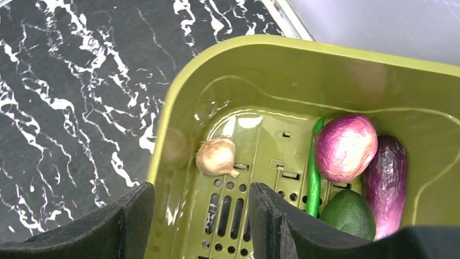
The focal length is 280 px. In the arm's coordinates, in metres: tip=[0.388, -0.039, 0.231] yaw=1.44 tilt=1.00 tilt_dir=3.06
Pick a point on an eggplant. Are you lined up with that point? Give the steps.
Eggplant: pixel (385, 173)
Spot straight below the gripper: (217, 188)
Gap right in the image ≈ 0.186 m
Gap up in the image ≈ 0.014 m
Image right, in the arm's axes = (cos(yaw), sin(yaw)) = (cos(1.44), sin(1.44)) = (0.130, 0.991)
Image up, in the arm's axes = (-sin(yaw), cos(yaw)) = (-0.991, 0.130)
Move = gap right × image right + gap up × image up = 0.186 × (0.130, 0.991) + 0.014 × (-0.991, 0.130) = (0.010, 0.186) m
Target = tip + move = (0.388, -0.039) + (0.010, 0.186) = (0.398, 0.147) m
Length of the move = √(0.010² + 0.186²) = 0.186 m
Lined up (within 0.02 m)? 0.186 ≥ 0.02, so no
